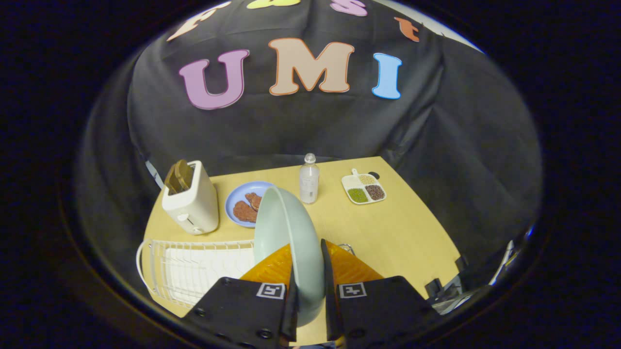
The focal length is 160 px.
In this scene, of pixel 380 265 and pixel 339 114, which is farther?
pixel 339 114

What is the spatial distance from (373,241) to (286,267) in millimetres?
405

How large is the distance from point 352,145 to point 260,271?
78.9 centimetres

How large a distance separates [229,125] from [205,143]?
15.9cm

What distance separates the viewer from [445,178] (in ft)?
2.42

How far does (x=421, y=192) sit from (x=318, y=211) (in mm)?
818

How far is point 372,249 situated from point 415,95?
0.86 m

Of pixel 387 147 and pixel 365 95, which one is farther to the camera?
pixel 387 147

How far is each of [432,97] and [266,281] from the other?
1093 millimetres

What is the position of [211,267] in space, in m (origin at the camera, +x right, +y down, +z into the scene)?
(-0.274, 0.262, 0.289)

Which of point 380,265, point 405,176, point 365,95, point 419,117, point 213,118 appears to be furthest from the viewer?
point 405,176

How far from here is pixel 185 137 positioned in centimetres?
53.1

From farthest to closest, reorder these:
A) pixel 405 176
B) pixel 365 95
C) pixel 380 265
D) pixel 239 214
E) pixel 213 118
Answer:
pixel 405 176 > pixel 365 95 > pixel 213 118 > pixel 239 214 > pixel 380 265

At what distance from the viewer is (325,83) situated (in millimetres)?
544

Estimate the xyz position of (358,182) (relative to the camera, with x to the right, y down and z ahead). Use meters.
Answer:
(0.166, 0.007, 0.602)

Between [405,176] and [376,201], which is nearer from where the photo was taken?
[376,201]

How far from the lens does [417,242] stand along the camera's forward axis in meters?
0.41

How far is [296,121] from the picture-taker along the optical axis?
0.66 metres

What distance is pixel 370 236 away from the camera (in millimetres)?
434

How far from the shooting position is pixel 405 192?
1.985 ft

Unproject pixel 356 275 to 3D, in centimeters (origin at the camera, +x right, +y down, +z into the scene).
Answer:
(2.6, 6.8, 8.1)

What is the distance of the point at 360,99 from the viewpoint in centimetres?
62.3

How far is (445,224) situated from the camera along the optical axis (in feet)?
2.46
